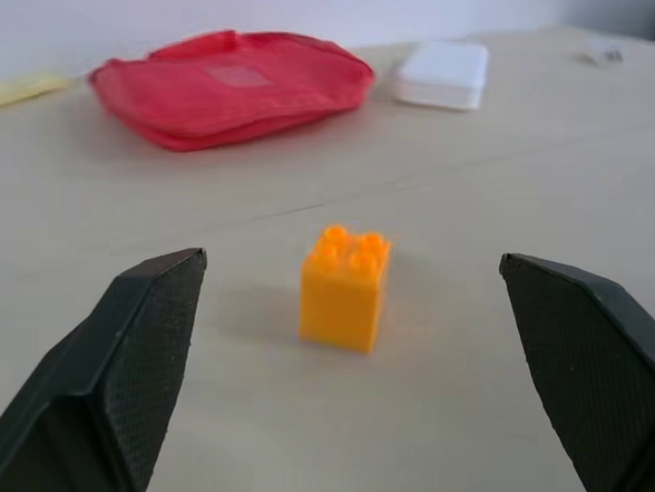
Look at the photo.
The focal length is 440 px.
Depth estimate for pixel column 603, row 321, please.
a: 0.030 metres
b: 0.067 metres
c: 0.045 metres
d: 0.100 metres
b
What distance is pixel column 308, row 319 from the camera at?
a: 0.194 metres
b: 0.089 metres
a
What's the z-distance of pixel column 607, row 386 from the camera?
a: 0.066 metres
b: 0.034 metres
a
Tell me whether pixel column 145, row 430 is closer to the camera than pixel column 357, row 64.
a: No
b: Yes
b
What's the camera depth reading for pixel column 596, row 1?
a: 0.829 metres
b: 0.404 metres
a
